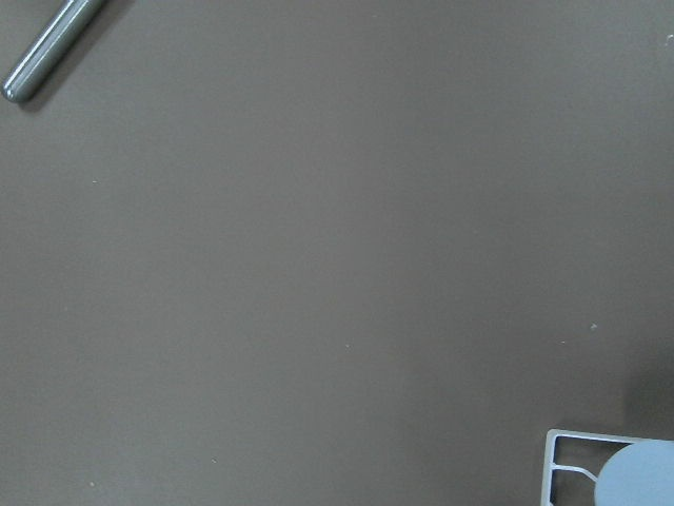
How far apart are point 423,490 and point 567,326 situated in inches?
7.26

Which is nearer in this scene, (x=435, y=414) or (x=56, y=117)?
(x=435, y=414)

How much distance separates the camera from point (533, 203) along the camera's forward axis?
1.395 feet

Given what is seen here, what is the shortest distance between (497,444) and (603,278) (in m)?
0.167

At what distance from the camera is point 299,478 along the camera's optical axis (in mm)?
418

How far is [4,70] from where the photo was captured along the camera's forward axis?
0.457 meters

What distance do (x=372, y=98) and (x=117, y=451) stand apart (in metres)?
0.384

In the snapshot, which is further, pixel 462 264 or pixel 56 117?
pixel 56 117

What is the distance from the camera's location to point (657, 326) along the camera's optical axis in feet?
1.353

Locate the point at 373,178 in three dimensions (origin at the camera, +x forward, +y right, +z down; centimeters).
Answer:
(43.3, 3.2, -6.8)

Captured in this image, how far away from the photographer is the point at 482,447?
412 mm

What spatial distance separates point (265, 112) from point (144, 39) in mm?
135

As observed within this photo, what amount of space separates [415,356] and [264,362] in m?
0.130

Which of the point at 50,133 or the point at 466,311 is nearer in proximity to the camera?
the point at 466,311

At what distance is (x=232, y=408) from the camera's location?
1.395ft

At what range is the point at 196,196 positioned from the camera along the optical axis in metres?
0.440

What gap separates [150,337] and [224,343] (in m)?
0.067

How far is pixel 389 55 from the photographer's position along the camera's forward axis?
1.444 ft

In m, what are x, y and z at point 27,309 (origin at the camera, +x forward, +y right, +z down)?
(0.440, -0.279, 0.048)

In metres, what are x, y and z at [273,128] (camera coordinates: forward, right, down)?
(0.441, -0.058, -0.115)

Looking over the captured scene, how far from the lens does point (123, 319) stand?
43.5 centimetres
